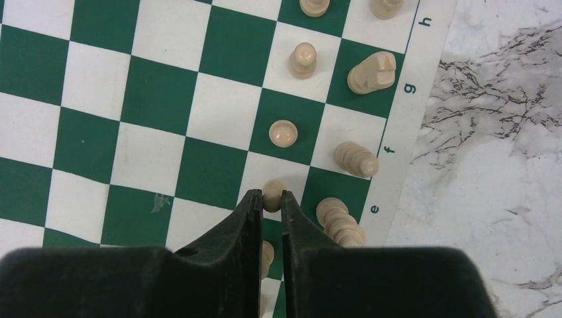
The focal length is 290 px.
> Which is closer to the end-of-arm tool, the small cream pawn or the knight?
The small cream pawn
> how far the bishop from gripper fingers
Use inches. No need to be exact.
About 2 inches
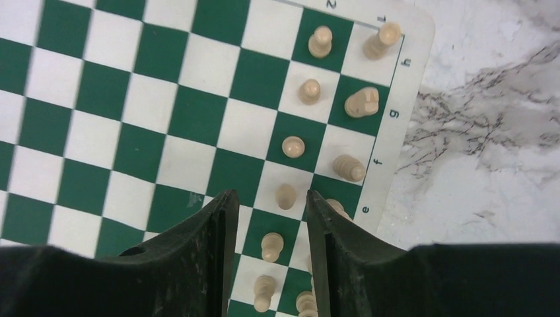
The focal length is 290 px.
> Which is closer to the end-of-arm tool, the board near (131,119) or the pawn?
The pawn
